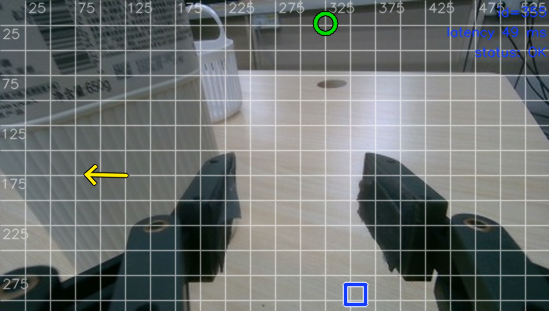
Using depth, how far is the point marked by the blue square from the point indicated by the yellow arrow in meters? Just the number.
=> 0.153
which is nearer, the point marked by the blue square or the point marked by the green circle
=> point marked by the blue square
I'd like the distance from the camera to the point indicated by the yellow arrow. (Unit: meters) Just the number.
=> 0.132
